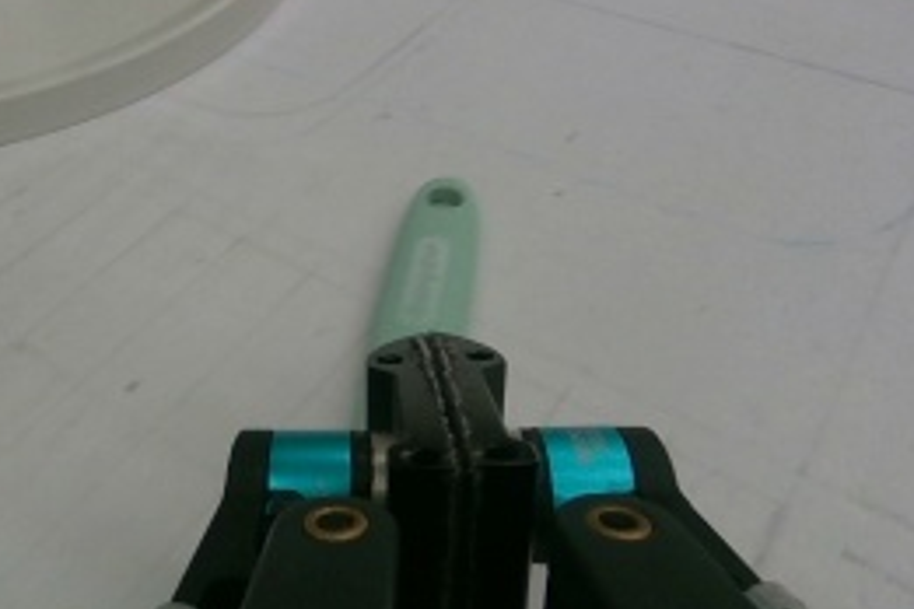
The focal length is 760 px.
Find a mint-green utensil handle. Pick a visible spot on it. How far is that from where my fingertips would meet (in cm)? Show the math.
Where the fingertips would meet: pixel (411, 418), depth ≈ 11.2 cm
Mint-green utensil handle: pixel (432, 267), depth ≈ 15.8 cm
Ahead = object depth - fingertip depth = 15.8 - 11.2 = 4.6 cm
Right of the fingertips ≈ 0.8 cm
Down from the fingertips ≈ -2.9 cm
Total distance = √(ahead² + right² + down²) = √(4.6² + 0.8² + (-2.9)²) = 5.5 cm
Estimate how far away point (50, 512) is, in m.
0.133
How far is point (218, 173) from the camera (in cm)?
18.9
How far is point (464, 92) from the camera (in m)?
0.204
